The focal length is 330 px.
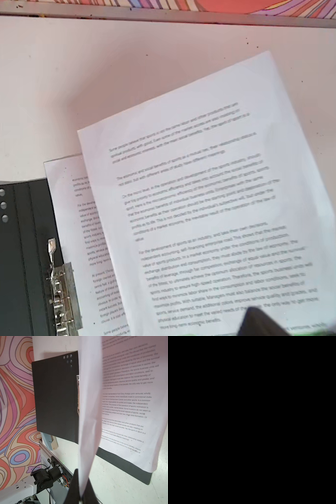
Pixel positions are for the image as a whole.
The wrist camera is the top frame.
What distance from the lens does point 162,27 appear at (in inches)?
22.10

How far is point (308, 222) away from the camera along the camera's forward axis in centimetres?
33.9

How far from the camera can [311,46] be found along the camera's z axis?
0.75 meters

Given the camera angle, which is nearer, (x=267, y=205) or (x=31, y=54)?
(x=267, y=205)

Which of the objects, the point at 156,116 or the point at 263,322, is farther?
the point at 156,116

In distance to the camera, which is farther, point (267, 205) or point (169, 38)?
point (169, 38)

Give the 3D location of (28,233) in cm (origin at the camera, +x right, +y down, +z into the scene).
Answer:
(-17.0, 7.6, 37.8)

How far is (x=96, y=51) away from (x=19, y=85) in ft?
0.44

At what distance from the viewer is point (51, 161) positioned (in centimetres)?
41.3

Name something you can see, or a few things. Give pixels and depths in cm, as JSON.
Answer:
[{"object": "metal clip", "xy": [64, 310], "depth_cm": 38.2}, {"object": "lifted sheet", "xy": [207, 213], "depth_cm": 34.0}]

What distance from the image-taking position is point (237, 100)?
13.33 inches

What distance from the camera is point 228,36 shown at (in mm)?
638

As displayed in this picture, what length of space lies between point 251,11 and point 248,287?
1.759 feet

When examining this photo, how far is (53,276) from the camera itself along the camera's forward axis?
38.2 cm

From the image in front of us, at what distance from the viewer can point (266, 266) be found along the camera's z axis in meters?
0.34

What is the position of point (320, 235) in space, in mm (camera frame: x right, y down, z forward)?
(122, 53, 339)

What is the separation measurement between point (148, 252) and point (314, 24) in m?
0.66

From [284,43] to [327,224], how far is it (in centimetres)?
46.5
